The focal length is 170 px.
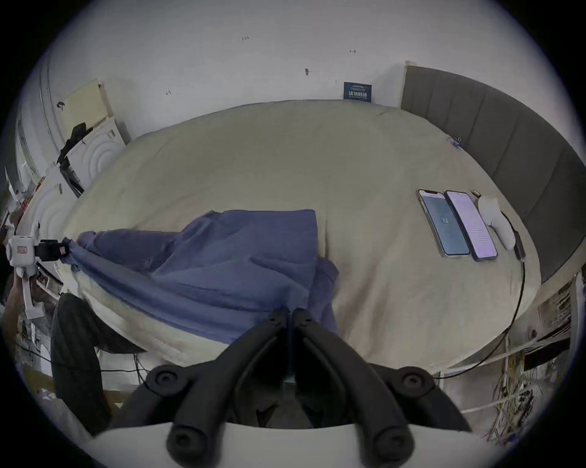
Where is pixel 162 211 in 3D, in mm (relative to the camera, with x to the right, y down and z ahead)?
(-263, -47, 284)

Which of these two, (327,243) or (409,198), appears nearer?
(327,243)

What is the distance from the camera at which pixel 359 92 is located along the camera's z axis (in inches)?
30.67

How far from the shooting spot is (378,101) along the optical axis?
0.803 meters

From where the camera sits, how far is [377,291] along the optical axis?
0.180 metres

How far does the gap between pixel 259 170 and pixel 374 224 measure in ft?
0.772

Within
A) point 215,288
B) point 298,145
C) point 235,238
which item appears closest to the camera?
point 215,288

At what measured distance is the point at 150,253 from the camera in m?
0.191

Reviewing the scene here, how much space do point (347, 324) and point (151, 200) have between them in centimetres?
44.7

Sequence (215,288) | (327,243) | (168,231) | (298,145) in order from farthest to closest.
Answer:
(298,145), (168,231), (327,243), (215,288)

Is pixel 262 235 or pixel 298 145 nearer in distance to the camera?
pixel 262 235

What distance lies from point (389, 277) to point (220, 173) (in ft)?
1.190

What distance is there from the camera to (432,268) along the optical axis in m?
0.187

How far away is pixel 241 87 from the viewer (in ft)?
2.624

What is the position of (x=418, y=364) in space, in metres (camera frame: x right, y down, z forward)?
(0.140, 0.145, 0.123)

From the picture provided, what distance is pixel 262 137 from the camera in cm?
43.5

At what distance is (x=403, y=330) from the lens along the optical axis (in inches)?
5.89

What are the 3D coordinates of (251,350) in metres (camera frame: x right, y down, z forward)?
(-0.018, 0.049, 0.061)

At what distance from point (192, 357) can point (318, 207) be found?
0.859 feet

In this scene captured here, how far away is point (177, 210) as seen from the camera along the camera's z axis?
27.9cm

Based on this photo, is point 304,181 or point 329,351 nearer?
point 329,351

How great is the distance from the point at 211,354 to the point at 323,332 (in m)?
0.143

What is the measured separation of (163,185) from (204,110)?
0.964 m
